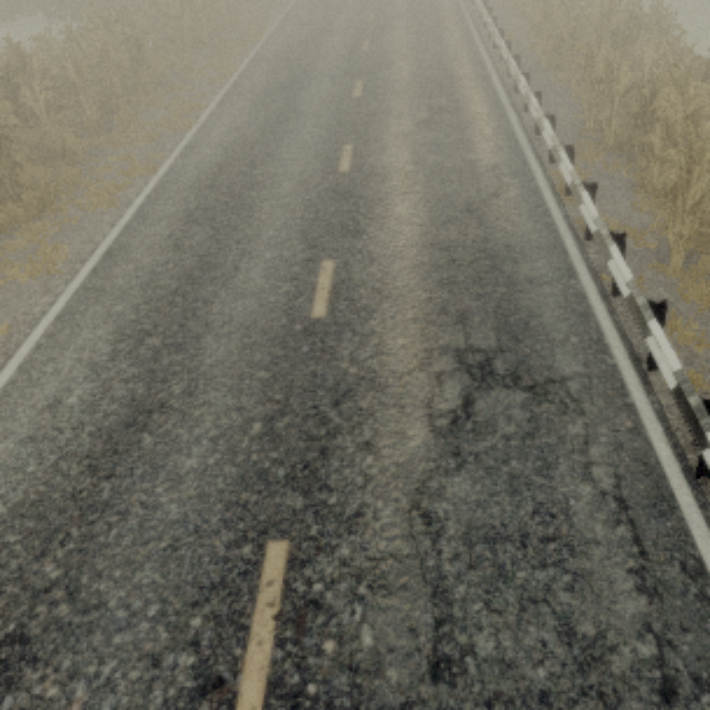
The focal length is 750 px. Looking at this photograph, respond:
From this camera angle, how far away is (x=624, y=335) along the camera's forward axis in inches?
359

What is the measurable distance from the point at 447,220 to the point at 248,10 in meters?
26.7

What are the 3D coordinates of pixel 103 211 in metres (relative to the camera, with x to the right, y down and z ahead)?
(-4.32, -2.39, 15.05)

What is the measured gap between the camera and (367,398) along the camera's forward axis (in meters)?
8.17

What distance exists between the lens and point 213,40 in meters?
30.1

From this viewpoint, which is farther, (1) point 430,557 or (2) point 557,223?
(2) point 557,223

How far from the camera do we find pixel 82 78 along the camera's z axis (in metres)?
20.2

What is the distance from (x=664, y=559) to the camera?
5.68 m

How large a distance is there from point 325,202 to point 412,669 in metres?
9.85

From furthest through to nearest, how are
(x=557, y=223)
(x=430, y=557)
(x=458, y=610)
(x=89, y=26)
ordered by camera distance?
(x=89, y=26) → (x=557, y=223) → (x=430, y=557) → (x=458, y=610)

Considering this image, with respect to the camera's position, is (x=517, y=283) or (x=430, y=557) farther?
(x=517, y=283)

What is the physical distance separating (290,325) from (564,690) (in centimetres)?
612

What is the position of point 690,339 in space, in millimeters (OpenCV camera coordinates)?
(4140, -186, 8804)

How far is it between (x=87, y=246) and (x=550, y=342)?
8.15 meters

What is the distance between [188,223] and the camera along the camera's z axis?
1349 cm

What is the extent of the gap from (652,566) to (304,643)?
2.84m

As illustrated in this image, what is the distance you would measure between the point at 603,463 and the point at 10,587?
524 cm

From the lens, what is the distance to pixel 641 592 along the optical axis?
17.7ft

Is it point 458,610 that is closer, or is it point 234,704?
point 234,704

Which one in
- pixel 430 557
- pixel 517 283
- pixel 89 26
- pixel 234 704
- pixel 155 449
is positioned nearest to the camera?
pixel 234 704

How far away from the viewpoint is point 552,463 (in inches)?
272

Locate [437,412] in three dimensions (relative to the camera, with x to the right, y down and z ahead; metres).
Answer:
(0.90, 0.63, 7.80)

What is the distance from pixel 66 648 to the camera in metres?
5.71
